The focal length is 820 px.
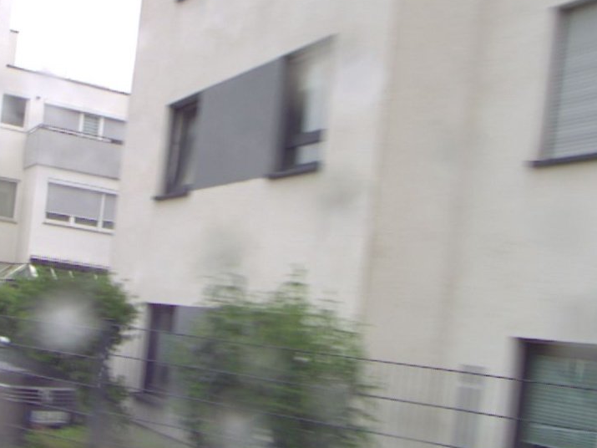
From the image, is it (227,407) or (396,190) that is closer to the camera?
(227,407)

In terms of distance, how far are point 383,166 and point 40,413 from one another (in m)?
3.93

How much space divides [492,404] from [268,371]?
2.73 metres

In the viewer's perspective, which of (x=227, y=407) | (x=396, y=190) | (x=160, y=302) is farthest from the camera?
(x=160, y=302)

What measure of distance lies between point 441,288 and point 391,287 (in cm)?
67

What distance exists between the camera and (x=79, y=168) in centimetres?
2996

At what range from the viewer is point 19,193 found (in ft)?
100

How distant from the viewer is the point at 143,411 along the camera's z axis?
38.1 ft

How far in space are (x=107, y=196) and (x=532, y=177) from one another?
2450 cm

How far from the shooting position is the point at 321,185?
8.85 meters

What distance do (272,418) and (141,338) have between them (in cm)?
686

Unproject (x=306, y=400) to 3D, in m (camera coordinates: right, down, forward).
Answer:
(0.06, 1.21, 5.91)

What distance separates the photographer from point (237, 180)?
33.8 ft

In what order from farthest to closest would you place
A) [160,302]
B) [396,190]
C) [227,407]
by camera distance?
[160,302] → [396,190] → [227,407]

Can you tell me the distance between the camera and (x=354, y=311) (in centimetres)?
807

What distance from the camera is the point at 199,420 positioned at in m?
6.08

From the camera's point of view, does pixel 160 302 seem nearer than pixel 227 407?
No

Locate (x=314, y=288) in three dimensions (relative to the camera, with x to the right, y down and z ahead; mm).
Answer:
(141, 642, 8635)

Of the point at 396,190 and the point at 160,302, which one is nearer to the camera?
the point at 396,190

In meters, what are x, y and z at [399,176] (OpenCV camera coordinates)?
(0.91, -0.41, 8.27)

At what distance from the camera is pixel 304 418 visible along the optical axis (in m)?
6.05

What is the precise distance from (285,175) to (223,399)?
143 inches

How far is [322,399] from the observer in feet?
20.2
